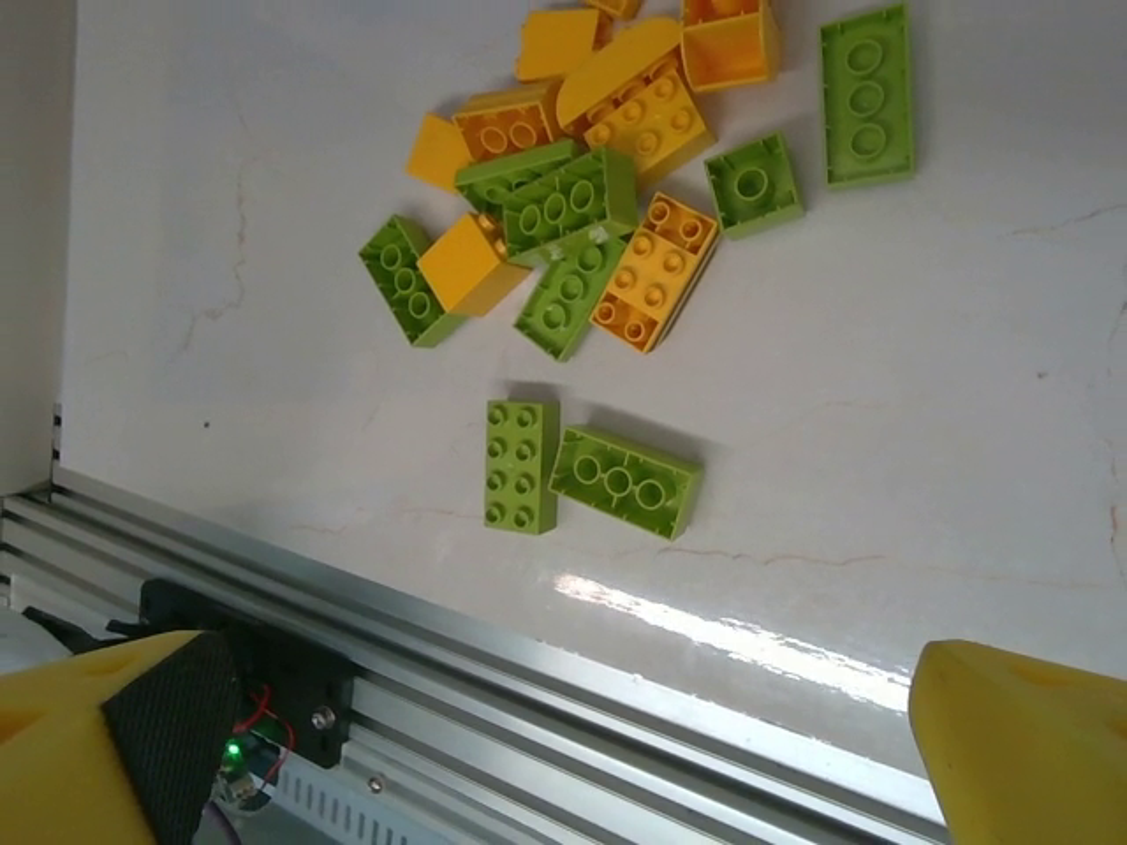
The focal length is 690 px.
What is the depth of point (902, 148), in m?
0.261
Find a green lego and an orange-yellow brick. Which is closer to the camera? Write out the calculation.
Green lego: pixel (867, 62), depth ≈ 26.5 cm
Orange-yellow brick: pixel (467, 271), depth ≈ 32.8 cm
Comparison: 26.5 < 32.8
Closer to the camera: green lego
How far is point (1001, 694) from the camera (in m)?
0.075
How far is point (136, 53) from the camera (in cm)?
48.6
